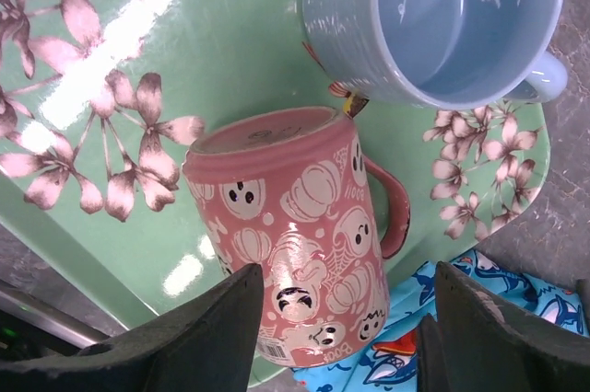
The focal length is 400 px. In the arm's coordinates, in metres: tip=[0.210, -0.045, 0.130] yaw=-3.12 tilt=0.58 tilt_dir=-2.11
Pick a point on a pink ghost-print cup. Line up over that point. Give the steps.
Pink ghost-print cup: at (297, 230)
Where the gripper would land: (323, 238)
Error right in the picture ≈ -0.012 m
Error up in the picture ≈ 0.005 m
Picture right, in the arm's axes = (cos(yaw), sin(yaw)) = (cos(-3.12), sin(-3.12)) = (-1.000, -0.022)
Picture up, in the arm's axes = (-sin(yaw), cos(yaw)) = (0.022, -1.000)
Move = error right × picture right + error up × picture up = -0.012 × (-1.000, -0.022) + 0.005 × (0.022, -1.000) = (0.012, -0.005) m
Goal = tip + move = (0.210, -0.045) + (0.012, -0.005) = (0.222, -0.050) m
Distance to move = √(0.012² + (-0.005)²) = 0.013 m
Already lined up (within 0.02 m)? 0.013 < 0.02, so yes
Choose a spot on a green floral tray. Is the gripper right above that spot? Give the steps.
Green floral tray: at (231, 55)
Where the gripper would land: (323, 238)
Error right in the picture ≈ -0.024 m
Error up in the picture ≈ 0.076 m
Picture right, in the arm's axes = (cos(yaw), sin(yaw)) = (cos(-3.12), sin(-3.12)) = (-1.000, -0.022)
Picture up, in the arm's axes = (-sin(yaw), cos(yaw)) = (0.022, -1.000)
Move = error right × picture right + error up × picture up = -0.024 × (-1.000, -0.022) + 0.076 × (0.022, -1.000) = (0.026, -0.075) m
Goal = tip + move = (0.210, -0.045) + (0.026, -0.075) = (0.236, -0.120) m
Distance to move = √(0.026² + (-0.075)²) = 0.079 m
Lined up (within 0.02 m)? 0.079 ≥ 0.02, so no
